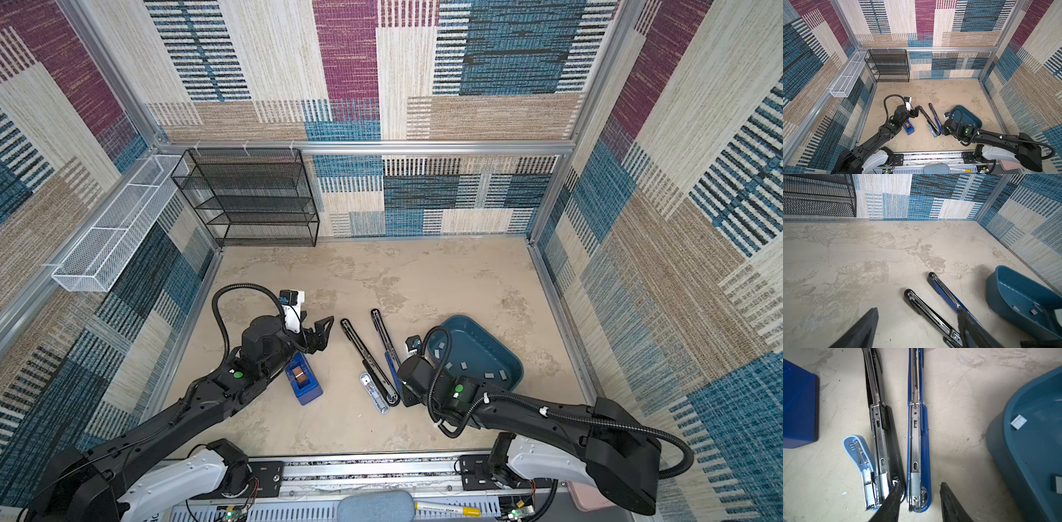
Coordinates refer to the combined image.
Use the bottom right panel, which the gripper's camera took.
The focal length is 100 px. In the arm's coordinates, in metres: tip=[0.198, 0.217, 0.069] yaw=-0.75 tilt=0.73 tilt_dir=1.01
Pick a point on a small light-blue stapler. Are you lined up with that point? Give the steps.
Small light-blue stapler: at (858, 450)
Going straight down, the gripper lands at: (925, 480)
Gap right in the picture ≈ -0.102 m
Gap up in the picture ≈ 0.040 m
Picture right, in the arm's axes = (cos(yaw), sin(yaw)) = (cos(-0.75), sin(-0.75)) = (0.732, -0.682)
Picture up, in the arm's axes = (-sin(yaw), cos(yaw)) = (0.682, 0.732)
Move = gap right × picture right + gap up × picture up = -0.102 × (0.732, -0.682) + 0.040 × (0.682, 0.732) = (-0.047, 0.099) m
New position = tip + move = (0.198, 0.217) + (-0.047, 0.099) = (0.151, 0.316) m
Length of the move = √((-0.047)² + 0.099²) = 0.110 m
Lined up (within 0.02 m)? 0.110 ≥ 0.02, so no
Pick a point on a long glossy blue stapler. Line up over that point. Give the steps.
Long glossy blue stapler: at (919, 453)
Going straight down, the gripper lands at: (925, 480)
Gap right in the picture ≈ -0.006 m
Gap up in the picture ≈ 0.034 m
Picture right, in the arm's axes = (cos(yaw), sin(yaw)) = (cos(-0.75), sin(-0.75)) = (0.732, -0.682)
Picture up, in the arm's axes = (-sin(yaw), cos(yaw)) = (0.682, 0.732)
Move = gap right × picture right + gap up × picture up = -0.006 × (0.732, -0.682) + 0.034 × (0.682, 0.732) = (0.019, 0.029) m
New position = tip + move = (0.198, 0.217) + (0.019, 0.029) = (0.217, 0.246) m
Length of the move = √(0.019² + 0.029²) = 0.035 m
Lined up to begin with (within 0.02 m)? 0.035 ≥ 0.02, so no
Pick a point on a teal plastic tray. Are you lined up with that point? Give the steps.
Teal plastic tray: at (1001, 461)
Going straight down, the gripper lands at: (925, 480)
Gap right in the picture ≈ 0.088 m
Gap up in the picture ≈ 0.024 m
Picture right, in the arm's axes = (cos(yaw), sin(yaw)) = (cos(-0.75), sin(-0.75)) = (0.732, -0.682)
Picture up, in the arm's axes = (-sin(yaw), cos(yaw)) = (0.682, 0.732)
Move = gap right × picture right + gap up × picture up = 0.088 × (0.732, -0.682) + 0.024 × (0.682, 0.732) = (0.081, -0.042) m
New position = tip + move = (0.198, 0.217) + (0.081, -0.042) = (0.279, 0.175) m
Length of the move = √(0.081² + (-0.042)²) = 0.091 m
Lined up (within 0.02 m)? 0.091 ≥ 0.02, so no
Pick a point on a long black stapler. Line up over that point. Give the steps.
Long black stapler: at (887, 441)
Going straight down, the gripper lands at: (925, 480)
Gap right in the picture ≈ -0.058 m
Gap up in the picture ≈ 0.053 m
Picture right, in the arm's axes = (cos(yaw), sin(yaw)) = (cos(-0.75), sin(-0.75)) = (0.732, -0.682)
Picture up, in the arm's axes = (-sin(yaw), cos(yaw)) = (0.682, 0.732)
Move = gap right × picture right + gap up × picture up = -0.058 × (0.732, -0.682) + 0.053 × (0.682, 0.732) = (-0.006, 0.078) m
New position = tip + move = (0.198, 0.217) + (-0.006, 0.078) = (0.192, 0.295) m
Length of the move = √((-0.006)² + 0.078²) = 0.078 m
Lined up to begin with (within 0.02 m)? 0.078 ≥ 0.02, so no
